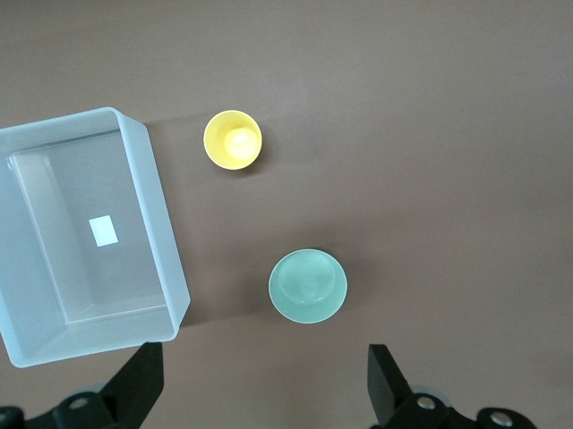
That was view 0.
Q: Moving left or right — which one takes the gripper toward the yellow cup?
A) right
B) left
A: B) left
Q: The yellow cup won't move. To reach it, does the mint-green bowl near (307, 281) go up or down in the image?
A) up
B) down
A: A) up
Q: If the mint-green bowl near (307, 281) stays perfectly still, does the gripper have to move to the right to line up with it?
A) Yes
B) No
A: A) Yes
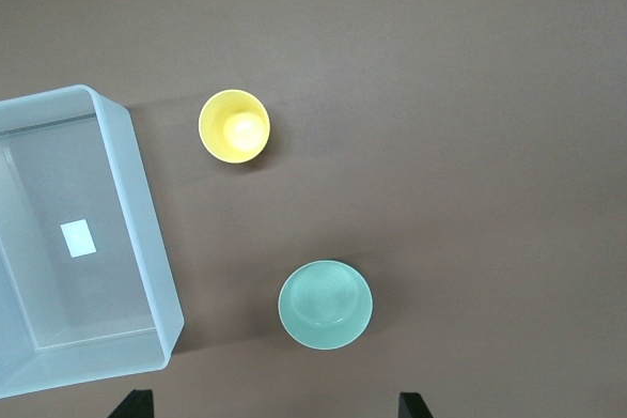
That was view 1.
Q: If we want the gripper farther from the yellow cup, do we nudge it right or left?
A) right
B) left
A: A) right
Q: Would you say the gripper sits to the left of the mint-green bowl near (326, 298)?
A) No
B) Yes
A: B) Yes
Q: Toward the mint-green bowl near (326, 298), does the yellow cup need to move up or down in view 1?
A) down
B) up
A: A) down
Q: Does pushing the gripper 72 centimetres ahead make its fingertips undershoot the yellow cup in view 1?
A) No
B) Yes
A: A) No
